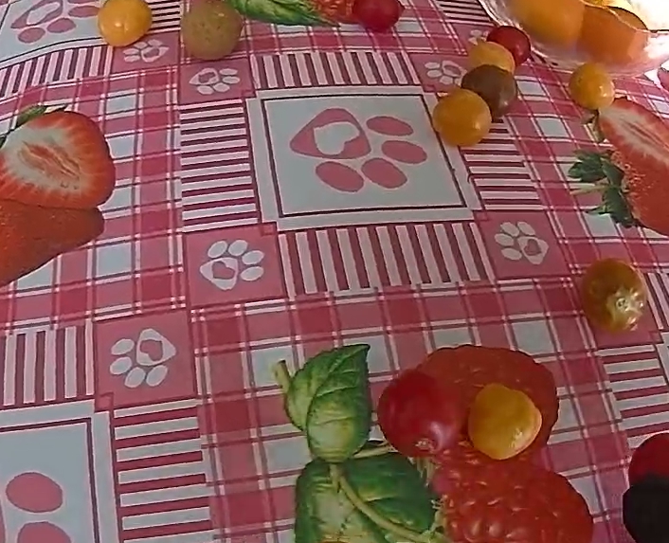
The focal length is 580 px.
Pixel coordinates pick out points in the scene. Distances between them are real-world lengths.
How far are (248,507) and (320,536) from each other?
0.02 metres

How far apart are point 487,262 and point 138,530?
0.440 feet

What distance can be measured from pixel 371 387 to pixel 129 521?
0.08m

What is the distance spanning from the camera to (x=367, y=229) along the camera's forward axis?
191 mm

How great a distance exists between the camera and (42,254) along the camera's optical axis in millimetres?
176

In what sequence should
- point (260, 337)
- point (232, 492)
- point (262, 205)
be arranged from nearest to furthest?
point (232, 492)
point (260, 337)
point (262, 205)

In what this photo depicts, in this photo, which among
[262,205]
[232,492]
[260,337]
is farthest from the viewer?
[262,205]

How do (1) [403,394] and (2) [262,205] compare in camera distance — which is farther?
(2) [262,205]

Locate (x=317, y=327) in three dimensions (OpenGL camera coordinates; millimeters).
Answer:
(-5, -16, -169)

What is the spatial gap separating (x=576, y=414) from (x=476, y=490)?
42 millimetres

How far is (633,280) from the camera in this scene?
0.17m

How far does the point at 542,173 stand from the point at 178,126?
0.14m

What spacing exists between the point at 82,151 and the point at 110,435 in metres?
0.11

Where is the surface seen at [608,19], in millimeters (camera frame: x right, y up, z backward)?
(111, 112, -211)

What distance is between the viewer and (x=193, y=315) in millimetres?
168

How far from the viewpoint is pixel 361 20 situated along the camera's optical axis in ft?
0.81

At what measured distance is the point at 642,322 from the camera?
0.603 ft

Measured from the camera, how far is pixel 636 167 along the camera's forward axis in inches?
8.97

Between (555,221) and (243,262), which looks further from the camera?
(555,221)

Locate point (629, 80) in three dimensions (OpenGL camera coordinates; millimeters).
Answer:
(150, 108, -267)

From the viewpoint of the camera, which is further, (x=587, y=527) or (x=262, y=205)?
(x=262, y=205)

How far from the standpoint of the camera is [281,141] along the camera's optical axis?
0.686 feet

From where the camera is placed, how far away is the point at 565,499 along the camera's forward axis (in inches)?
5.81
